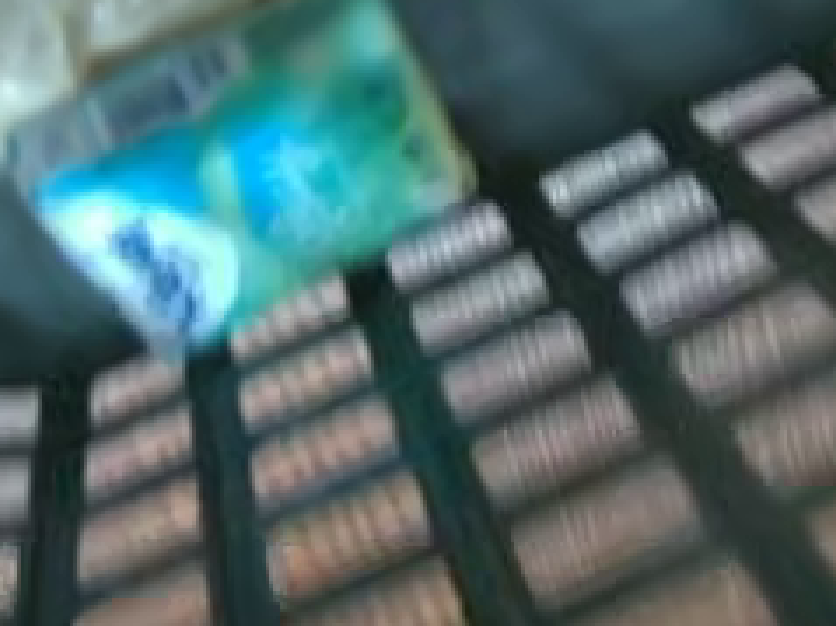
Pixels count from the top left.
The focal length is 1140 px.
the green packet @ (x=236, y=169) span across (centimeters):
5
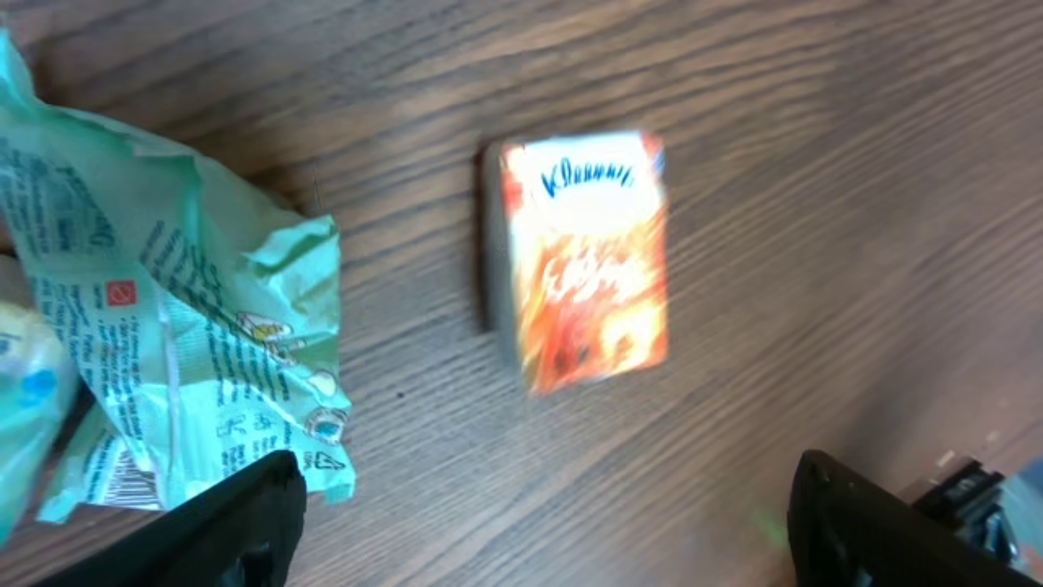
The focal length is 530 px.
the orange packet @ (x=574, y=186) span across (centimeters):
6
